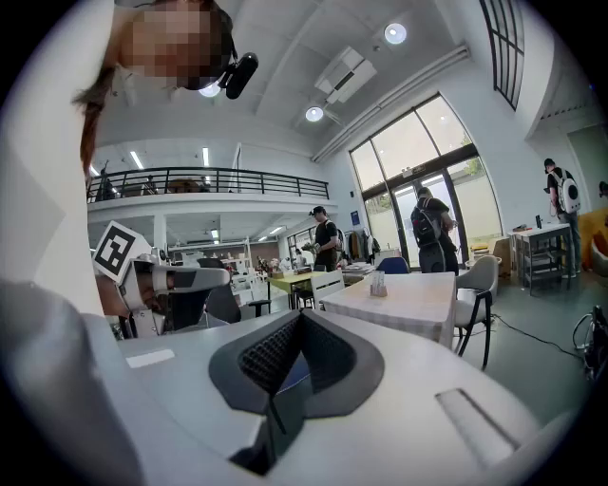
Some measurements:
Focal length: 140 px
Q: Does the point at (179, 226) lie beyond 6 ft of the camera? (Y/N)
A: Y
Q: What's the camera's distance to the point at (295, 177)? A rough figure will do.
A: About 15 ft
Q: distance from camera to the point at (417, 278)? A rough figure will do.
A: About 3 ft
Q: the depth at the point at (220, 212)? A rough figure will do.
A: About 11 ft
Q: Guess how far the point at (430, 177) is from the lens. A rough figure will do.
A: About 9 ft
